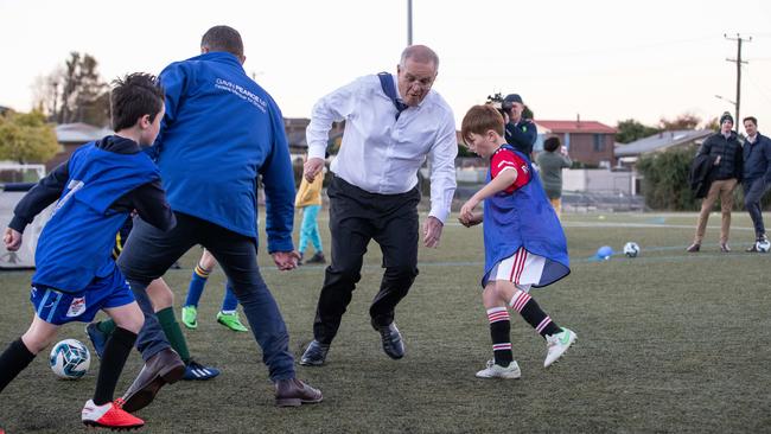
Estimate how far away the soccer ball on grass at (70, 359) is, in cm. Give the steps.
Endpoints: (49, 359), (91, 359)
True size: about 23.8 cm
Size in the image = 91 - 49 = 42 px
Focal length: about 950 px
Distance from the camera = focal length * true size / size in the image = 950 * 23.8 / 42 = 538.3 cm
